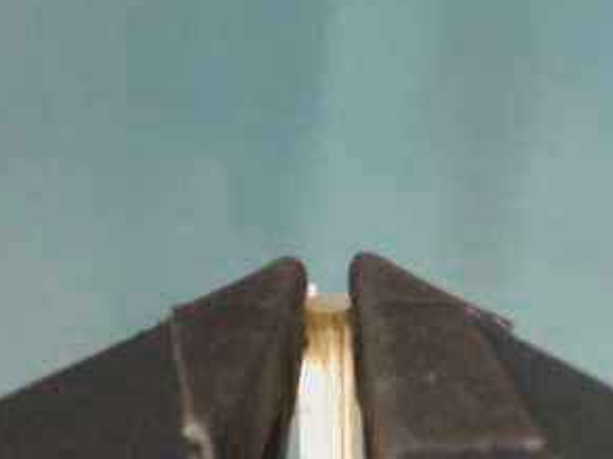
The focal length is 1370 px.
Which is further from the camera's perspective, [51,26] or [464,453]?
[51,26]

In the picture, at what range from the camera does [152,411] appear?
0.310 feet

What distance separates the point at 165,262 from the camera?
0.648 ft

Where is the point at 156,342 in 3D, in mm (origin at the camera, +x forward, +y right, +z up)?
(114, -12, -9)

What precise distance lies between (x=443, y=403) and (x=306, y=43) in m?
0.099

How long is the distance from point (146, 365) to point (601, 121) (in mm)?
104

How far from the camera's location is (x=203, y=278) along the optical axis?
198 mm

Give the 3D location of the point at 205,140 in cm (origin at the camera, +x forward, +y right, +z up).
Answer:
(19.2, -1.4, 1.2)

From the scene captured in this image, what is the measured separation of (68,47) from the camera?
0.615 feet

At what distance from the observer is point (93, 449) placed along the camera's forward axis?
0.283 ft

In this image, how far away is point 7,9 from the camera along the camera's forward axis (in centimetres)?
18.6

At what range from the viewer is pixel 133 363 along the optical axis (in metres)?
0.107

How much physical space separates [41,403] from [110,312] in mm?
104

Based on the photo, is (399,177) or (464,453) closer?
(464,453)

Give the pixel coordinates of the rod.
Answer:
[327, 398]

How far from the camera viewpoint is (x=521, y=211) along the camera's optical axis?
0.196 metres

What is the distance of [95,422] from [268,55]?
10.3 cm
